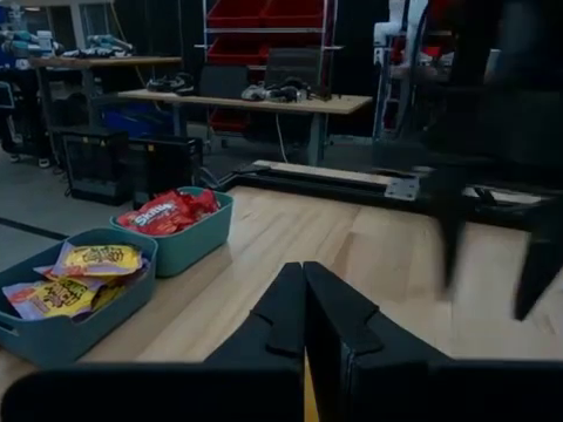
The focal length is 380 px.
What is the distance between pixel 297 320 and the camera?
71 millimetres

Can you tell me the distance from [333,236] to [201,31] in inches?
162.58

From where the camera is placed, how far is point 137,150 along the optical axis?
8.539ft

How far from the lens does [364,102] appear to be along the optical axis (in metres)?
2.629

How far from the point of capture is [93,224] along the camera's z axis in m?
2.469

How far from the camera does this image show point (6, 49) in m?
3.298

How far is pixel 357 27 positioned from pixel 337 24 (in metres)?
0.181

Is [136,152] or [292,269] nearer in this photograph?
[292,269]

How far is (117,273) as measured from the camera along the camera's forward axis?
351 mm

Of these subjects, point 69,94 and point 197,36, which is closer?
point 69,94

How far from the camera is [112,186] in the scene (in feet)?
9.077

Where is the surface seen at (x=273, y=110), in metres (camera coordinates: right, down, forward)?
(-0.051, -0.631, 2.400)

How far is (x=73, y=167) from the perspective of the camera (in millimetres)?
2883

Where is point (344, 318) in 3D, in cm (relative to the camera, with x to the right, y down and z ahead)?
(1.2, 2.0, 7.1)

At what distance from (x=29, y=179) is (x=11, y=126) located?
764mm

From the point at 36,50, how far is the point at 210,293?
390.4 centimetres

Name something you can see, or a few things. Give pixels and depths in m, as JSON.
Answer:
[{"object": "teal bins", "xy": [60, 322], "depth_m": 0.294}]

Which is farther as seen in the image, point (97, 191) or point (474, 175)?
point (97, 191)
